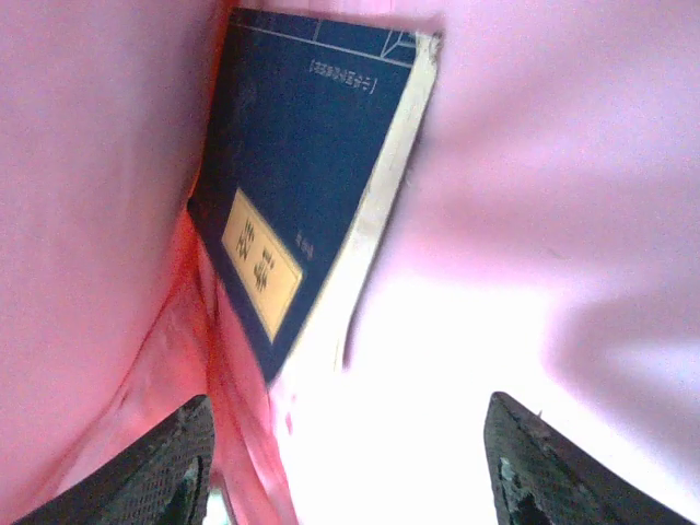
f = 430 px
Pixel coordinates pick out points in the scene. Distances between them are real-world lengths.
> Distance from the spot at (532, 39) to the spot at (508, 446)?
0.096 m
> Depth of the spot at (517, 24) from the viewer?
0.108 m
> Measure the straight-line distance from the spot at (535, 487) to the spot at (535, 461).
0.005 m
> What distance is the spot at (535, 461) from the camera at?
0.075 m
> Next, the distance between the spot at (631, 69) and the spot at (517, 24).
0.032 m
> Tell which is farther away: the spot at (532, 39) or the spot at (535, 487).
the spot at (532, 39)
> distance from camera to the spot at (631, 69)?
0.089 m
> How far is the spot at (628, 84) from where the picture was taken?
0.089 m
